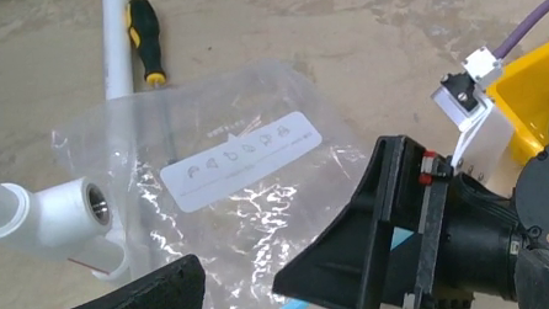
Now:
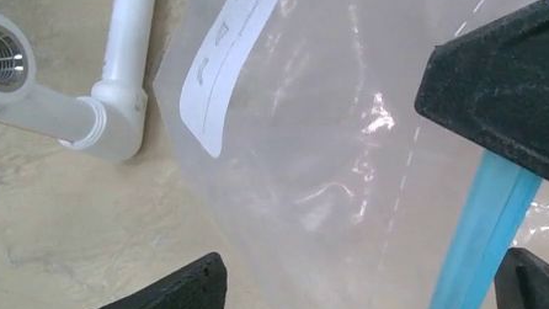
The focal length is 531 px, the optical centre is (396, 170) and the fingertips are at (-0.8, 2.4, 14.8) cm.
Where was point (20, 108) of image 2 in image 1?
[88, 246]
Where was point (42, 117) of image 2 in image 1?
[96, 253]
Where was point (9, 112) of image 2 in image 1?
[84, 249]
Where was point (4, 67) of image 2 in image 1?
[97, 210]
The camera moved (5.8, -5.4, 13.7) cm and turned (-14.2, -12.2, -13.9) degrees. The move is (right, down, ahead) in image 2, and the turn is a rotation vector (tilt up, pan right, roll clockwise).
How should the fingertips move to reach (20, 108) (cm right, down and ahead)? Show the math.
In image 1: (88, 246)
Lens distortion: small
Without the rotation = (88, 246) rotated by (14.2, 12.2, 13.9) degrees = (228, 56)
Shift in x = 228 − 20 = 208 px
Pixels from centre = 228 − 396 = -168 px
Depth = (focal length × move right − pixels from centre × move ahead) / shift = (531 × 5.8 − (-168) × 13.7) / 208 = (3079.8 − (-2301.6)) / 208 = 5381.4 / 208 = 25.9 cm
Right of the camera ≈ -18.6 cm
Down from the camera ≈ -3.1 cm
Offset = (right, down, depth) − fingertips = (-18.6, -3.1, 25.9) − (-0.8, 2.4, 14.8) = (-17.8, -5.5, 11.1) cm
Between the fingers? no
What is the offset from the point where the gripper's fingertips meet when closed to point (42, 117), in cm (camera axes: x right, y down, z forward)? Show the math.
In image 1: (96, 253)
Lens distortion: small
Without the rotation = (96, 253) rotated by (14.2, 12.2, 13.9) degrees = (234, 64)
Shift in x = 234 − 42 = 192 px
Pixels from centre = 234 − 396 = -162 px
Depth = (focal length × move right − pixels from centre × move ahead) / shift = (531 × 5.8 − (-162) × 13.7) / 192 = (3079.8 − (-2219.4)) / 192 = 5299.2 / 192 = 27.6 cm
Right of the camera ≈ -18.6 cm
Down from the camera ≈ -2.8 cm
Offset = (right, down, depth) − fingertips = (-18.6, -2.8, 27.6) − (-0.8, 2.4, 14.8) = (-17.8, -5.2, 12.8) cm
Between the fingers? no
